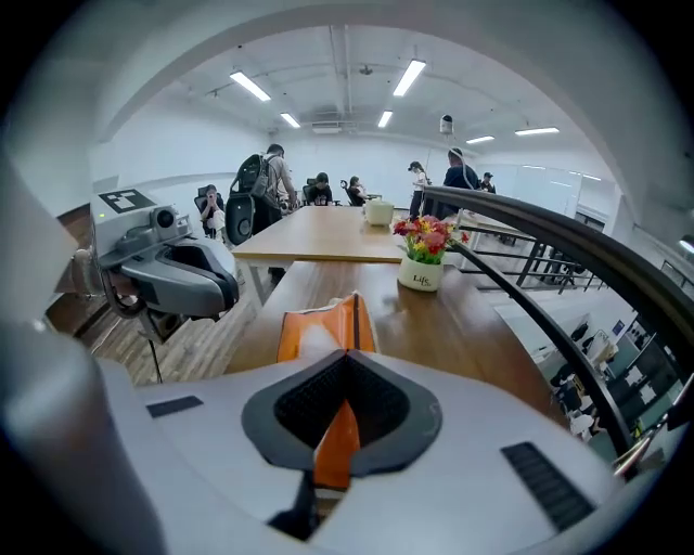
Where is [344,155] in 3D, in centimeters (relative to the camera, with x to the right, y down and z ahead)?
(-15.5, -349.9, 427.9)

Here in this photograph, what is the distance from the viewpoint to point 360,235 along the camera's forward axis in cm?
76.4

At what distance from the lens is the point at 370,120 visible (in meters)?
3.568

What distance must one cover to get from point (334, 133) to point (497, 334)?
18.853 feet

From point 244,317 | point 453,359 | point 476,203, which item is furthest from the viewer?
point 244,317

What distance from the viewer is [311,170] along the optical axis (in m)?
4.566

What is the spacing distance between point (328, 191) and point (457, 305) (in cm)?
260.4

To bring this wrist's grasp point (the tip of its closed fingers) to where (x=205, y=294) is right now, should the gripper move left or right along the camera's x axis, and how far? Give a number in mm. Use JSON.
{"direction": "left", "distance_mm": 82}

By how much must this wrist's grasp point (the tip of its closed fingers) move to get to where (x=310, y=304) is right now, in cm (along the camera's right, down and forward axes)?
(-8.3, 1.9, 26.5)

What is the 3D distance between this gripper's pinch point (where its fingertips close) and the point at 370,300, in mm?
286

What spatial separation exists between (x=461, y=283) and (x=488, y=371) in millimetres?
296

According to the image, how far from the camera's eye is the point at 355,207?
1.495 metres

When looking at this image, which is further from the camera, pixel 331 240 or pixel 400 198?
pixel 400 198

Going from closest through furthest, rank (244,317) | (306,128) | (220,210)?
1. (244,317)
2. (220,210)
3. (306,128)

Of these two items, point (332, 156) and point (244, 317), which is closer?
point (244, 317)

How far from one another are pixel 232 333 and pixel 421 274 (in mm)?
1439

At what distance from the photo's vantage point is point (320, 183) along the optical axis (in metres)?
2.335

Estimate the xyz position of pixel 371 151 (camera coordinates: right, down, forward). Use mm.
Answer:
(640, -3568, 4142)

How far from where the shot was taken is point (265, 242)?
677mm

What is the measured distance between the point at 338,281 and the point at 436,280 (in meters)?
0.264

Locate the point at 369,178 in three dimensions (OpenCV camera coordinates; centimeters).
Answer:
(58.8, -282.5, 448.2)

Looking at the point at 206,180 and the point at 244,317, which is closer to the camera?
the point at 244,317

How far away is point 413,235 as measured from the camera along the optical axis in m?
0.380

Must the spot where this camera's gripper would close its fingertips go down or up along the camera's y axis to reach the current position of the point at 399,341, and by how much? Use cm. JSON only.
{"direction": "down", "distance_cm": 7.5}

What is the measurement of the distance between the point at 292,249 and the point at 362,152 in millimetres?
5016

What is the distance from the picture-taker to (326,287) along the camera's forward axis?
1.407 feet

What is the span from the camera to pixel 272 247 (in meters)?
0.623
